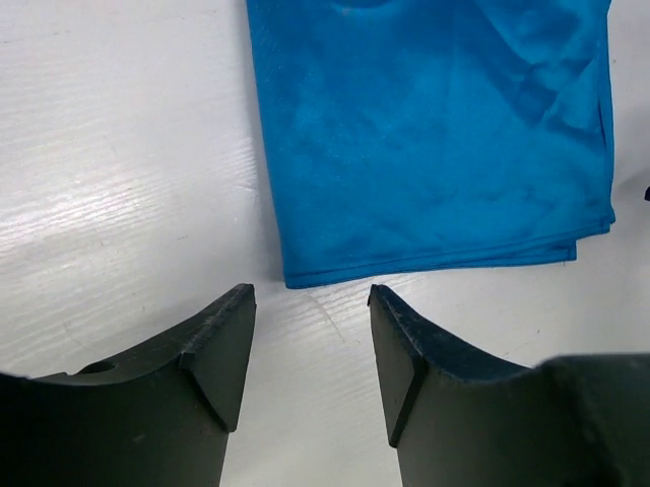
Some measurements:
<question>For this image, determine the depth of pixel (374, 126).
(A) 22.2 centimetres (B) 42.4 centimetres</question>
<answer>A</answer>
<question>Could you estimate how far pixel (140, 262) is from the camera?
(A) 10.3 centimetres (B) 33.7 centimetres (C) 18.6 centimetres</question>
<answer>C</answer>
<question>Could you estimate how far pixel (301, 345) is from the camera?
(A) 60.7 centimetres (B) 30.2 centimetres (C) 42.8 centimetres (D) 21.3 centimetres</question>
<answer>D</answer>
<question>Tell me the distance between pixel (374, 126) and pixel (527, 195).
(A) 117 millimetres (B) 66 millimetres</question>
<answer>A</answer>
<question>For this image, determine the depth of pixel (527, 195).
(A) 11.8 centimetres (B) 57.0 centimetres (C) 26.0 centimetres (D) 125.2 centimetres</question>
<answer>C</answer>
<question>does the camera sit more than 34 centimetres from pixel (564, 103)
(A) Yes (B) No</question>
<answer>B</answer>
